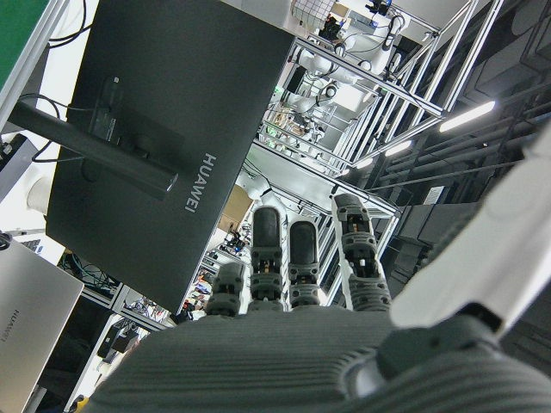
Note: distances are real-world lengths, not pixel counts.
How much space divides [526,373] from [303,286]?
5.69 inches

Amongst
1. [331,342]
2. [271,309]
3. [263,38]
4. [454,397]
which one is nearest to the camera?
[454,397]

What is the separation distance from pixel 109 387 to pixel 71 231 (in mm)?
746

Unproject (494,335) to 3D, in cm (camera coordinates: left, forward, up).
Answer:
(-3.7, 6.8, -2.2)

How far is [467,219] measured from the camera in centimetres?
8.1

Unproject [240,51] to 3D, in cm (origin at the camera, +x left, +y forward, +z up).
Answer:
(5.3, 58.1, 23.0)

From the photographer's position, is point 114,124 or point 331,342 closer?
point 331,342

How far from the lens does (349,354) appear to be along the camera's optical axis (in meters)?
0.084

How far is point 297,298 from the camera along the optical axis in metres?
0.198

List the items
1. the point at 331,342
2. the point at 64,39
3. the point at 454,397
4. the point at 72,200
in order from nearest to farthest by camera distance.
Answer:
the point at 454,397, the point at 331,342, the point at 64,39, the point at 72,200

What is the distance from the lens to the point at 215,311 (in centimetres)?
16.2

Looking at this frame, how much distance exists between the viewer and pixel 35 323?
80.1cm

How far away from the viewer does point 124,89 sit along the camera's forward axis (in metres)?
0.635

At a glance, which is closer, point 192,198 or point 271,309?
point 271,309

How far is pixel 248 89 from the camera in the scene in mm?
593

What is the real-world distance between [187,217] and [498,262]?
62.5cm

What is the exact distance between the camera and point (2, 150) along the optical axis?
67.9cm

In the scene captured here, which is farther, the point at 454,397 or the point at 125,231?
the point at 125,231

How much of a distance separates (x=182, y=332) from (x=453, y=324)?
6.0 cm

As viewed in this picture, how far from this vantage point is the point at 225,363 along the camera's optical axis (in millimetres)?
84

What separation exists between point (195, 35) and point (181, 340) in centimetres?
58.1

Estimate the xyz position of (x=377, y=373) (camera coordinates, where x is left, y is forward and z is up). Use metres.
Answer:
(-0.019, 0.077, -0.032)

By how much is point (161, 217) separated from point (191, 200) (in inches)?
2.58
